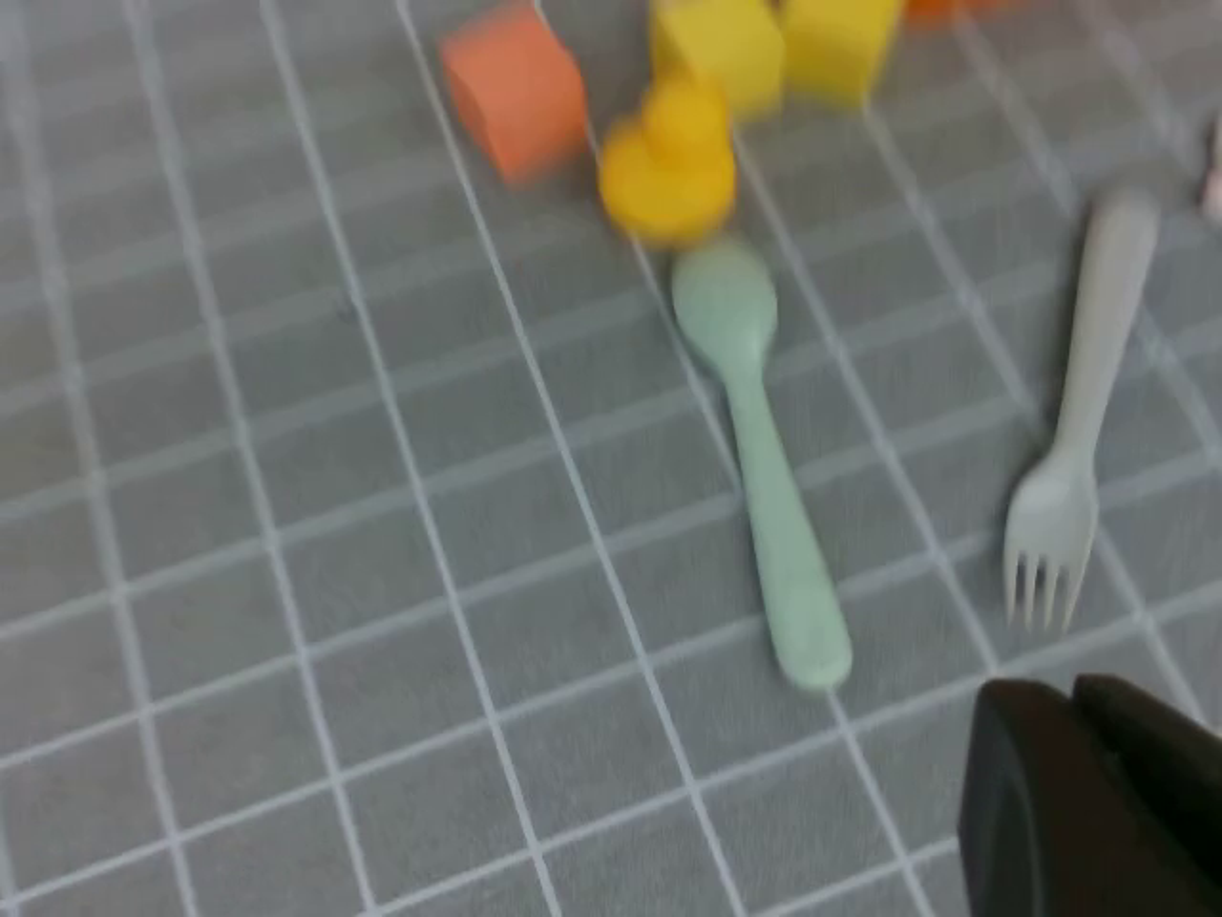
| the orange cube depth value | 40 centimetres |
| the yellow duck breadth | 5 centimetres |
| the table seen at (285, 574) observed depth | 38 centimetres |
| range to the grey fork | 38 centimetres |
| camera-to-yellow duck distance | 40 centimetres |
